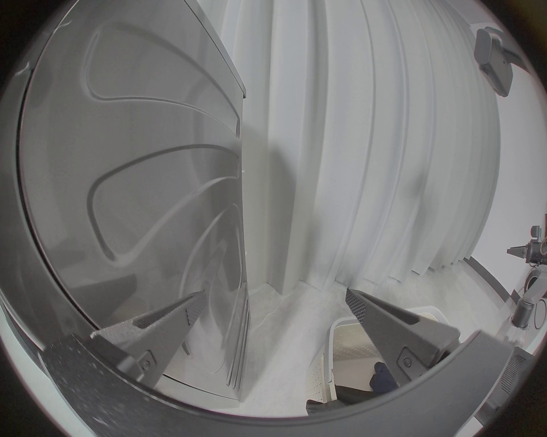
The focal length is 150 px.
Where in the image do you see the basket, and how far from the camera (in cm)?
(341, 341), 32.0 cm

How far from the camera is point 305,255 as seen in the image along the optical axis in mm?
705

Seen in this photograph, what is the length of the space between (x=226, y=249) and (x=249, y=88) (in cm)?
48.2

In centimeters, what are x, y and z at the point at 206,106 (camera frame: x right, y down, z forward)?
(-7.6, -12.8, 13.5)

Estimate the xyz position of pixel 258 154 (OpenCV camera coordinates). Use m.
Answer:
(-0.052, -0.222, 0.490)

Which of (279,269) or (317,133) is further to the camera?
(279,269)

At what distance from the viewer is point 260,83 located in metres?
0.389

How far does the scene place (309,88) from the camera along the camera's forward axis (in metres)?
0.359

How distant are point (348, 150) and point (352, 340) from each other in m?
0.620

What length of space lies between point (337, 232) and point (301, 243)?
0.160m

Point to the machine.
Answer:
(131,188)

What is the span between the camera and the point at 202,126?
0.449 feet

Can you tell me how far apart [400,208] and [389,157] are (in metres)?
0.276

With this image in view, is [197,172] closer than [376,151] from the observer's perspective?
Yes

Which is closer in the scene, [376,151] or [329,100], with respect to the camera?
[329,100]

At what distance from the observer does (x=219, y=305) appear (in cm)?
21.1

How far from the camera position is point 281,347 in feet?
1.567

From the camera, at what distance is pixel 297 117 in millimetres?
406

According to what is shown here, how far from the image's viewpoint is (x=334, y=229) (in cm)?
59.8
